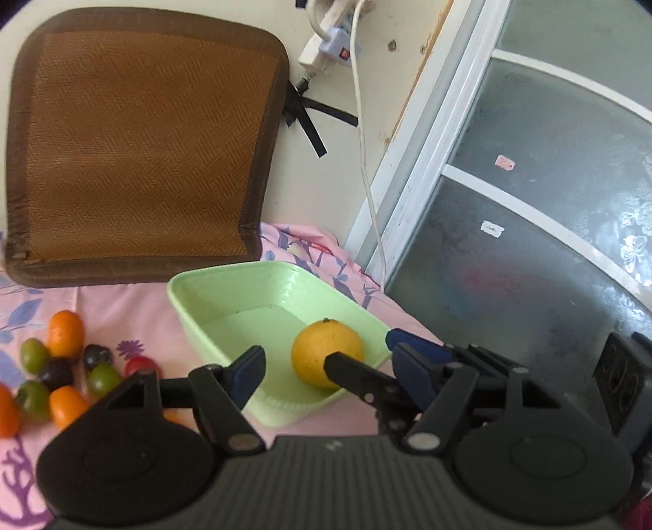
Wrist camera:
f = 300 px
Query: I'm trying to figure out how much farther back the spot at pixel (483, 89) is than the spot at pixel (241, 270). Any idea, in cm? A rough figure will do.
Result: 13 centimetres
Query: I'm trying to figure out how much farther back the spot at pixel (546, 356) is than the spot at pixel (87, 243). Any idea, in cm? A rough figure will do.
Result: 11 centimetres
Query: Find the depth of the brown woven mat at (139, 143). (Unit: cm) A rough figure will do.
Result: 28 centimetres
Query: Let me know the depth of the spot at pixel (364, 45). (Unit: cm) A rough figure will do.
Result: 41 centimetres
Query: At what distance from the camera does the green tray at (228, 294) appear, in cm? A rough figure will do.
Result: 30 centimetres
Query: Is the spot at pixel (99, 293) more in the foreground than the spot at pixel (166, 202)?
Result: yep
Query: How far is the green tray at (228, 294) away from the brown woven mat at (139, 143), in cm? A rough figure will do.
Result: 22 centimetres
